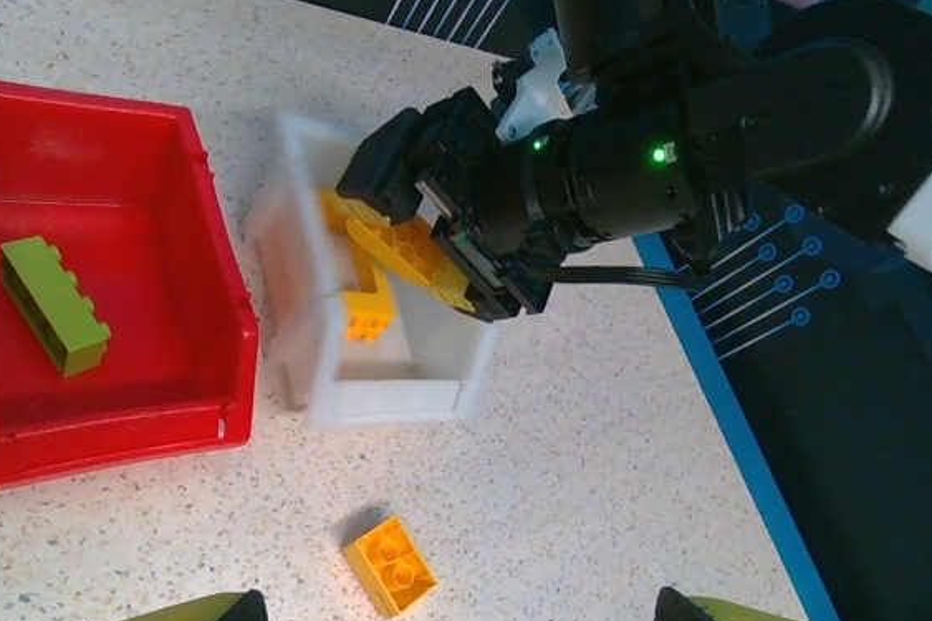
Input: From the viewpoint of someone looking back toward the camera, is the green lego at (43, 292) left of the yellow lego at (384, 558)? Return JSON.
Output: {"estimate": "no"}
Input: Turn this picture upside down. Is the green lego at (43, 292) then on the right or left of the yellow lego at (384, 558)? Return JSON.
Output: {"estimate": "right"}
